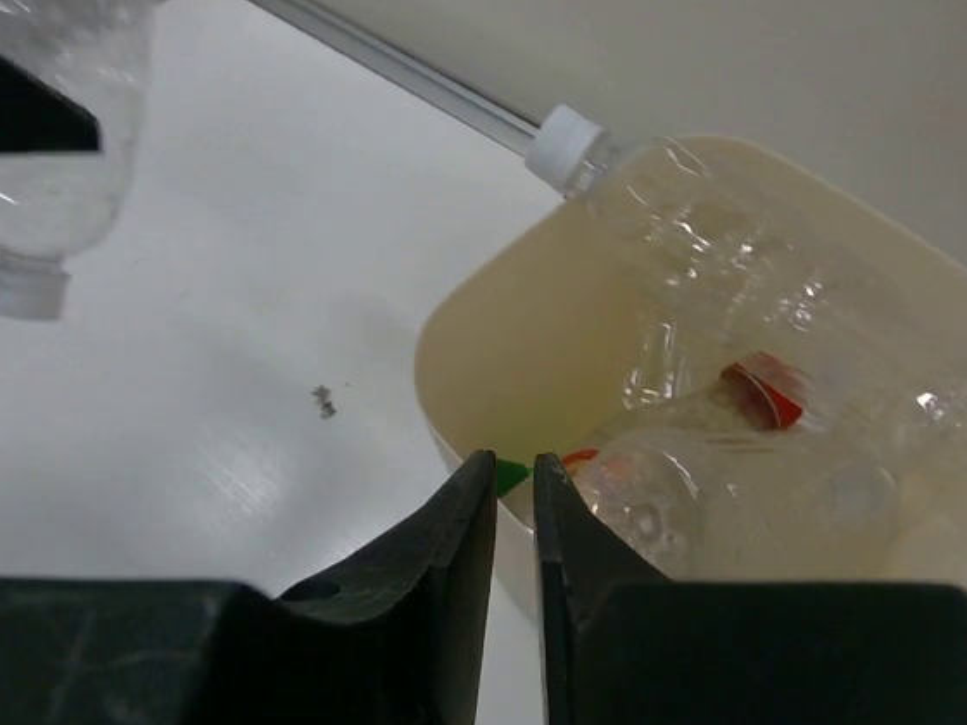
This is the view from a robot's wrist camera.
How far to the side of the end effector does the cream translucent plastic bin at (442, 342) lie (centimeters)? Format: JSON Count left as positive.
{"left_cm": 3.4}
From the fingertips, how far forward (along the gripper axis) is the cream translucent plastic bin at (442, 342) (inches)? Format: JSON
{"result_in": 4.1}
